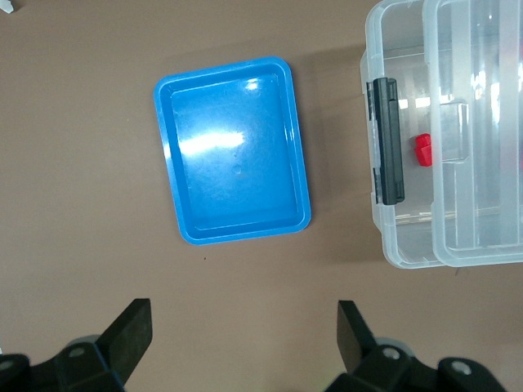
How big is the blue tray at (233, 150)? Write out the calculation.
Real size ≈ 33.1 cm
Edge pixels: (220, 66), (245, 239)
Size in the image = √((245 − 220)² + (239 − 66)²) = 175 px
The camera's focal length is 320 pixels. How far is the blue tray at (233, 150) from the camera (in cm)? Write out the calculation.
Distance = focal length × real size / size in the image = 320 × 33.1 / 175 = 60.5 cm
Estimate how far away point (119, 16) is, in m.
0.61
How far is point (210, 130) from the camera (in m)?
0.63
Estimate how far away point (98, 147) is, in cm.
64.9
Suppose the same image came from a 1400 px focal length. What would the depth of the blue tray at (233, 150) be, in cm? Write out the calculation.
Distance = focal length × real size / size in the image = 1400 × 33.1 / 175 = 264.8 cm
